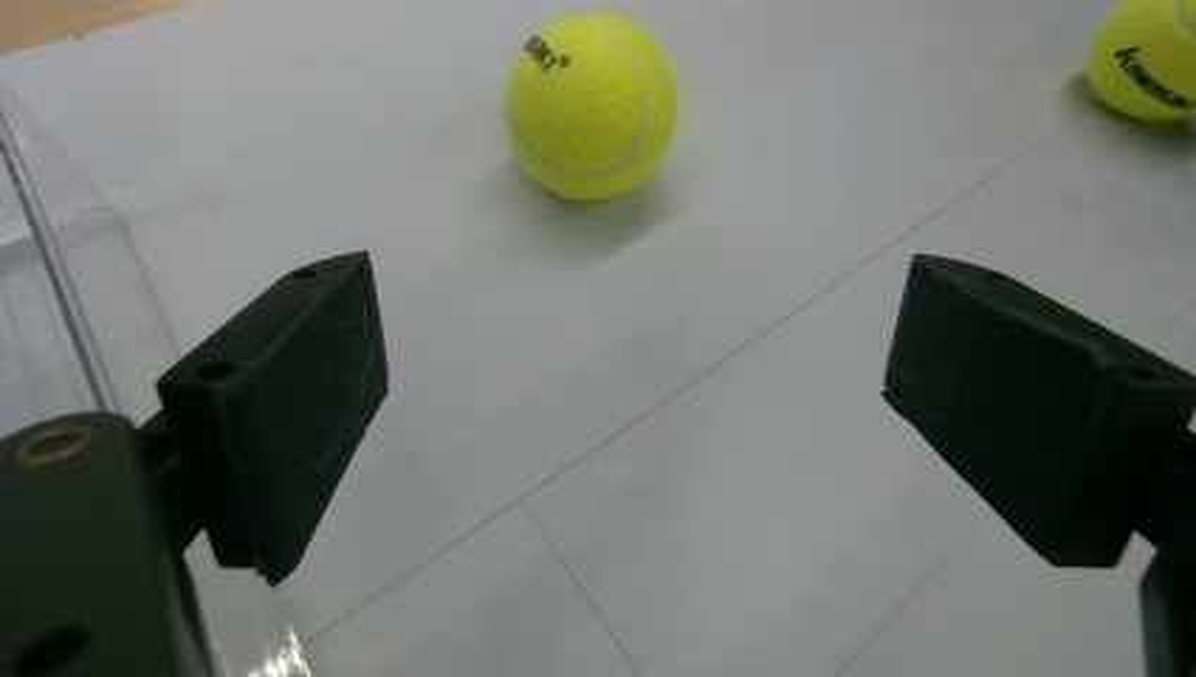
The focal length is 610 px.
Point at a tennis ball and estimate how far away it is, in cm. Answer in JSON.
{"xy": [590, 80], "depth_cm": 20.2}
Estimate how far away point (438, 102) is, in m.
0.28
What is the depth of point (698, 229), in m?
0.25
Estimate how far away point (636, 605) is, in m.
0.17
